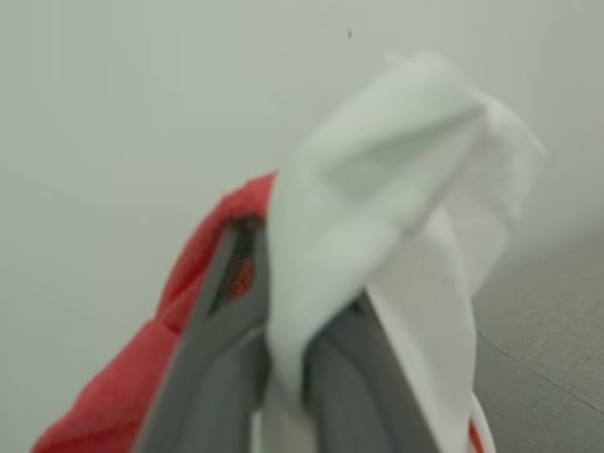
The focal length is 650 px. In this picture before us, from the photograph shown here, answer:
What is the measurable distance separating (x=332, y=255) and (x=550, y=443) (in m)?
0.555

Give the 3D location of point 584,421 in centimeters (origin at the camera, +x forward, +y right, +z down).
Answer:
(55.7, 23.1, 15.9)

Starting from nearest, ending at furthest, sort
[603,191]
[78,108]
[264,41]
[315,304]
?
[315,304] → [78,108] → [264,41] → [603,191]

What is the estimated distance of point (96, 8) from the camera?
0.469m

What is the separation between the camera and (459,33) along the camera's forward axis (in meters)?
0.697

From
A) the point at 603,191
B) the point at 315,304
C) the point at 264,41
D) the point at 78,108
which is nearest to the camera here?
the point at 315,304

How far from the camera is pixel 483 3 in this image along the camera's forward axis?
703 mm

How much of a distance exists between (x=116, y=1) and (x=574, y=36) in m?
0.594

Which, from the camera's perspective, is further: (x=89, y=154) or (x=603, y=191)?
(x=603, y=191)

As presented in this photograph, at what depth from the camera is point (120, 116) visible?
51.0 cm

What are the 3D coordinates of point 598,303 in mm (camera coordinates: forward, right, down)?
(646, 284, 73)

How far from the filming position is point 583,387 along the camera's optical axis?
57.1cm

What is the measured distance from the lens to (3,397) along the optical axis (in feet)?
1.755

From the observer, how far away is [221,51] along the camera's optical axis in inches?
21.32

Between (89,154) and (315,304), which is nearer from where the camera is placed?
(315,304)

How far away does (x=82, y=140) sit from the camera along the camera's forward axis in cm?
49.9

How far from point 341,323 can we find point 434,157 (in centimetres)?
2.5

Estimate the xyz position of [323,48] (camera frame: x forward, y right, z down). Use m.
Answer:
(0.601, 0.020, -0.168)

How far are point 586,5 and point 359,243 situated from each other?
0.848 metres

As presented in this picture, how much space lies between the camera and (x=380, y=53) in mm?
644

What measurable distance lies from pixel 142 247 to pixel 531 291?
1.292 feet

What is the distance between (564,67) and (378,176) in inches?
32.46
